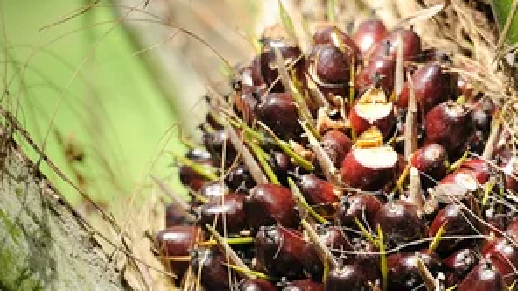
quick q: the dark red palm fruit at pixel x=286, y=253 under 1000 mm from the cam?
yes
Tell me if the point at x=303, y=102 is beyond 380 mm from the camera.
yes
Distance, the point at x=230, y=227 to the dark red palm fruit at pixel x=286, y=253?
Looks like 51 mm.
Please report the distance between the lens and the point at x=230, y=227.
The point at x=230, y=227 sits about 777 mm away.
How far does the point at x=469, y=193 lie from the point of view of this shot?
Approximately 731 mm.
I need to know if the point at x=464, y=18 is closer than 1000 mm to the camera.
yes
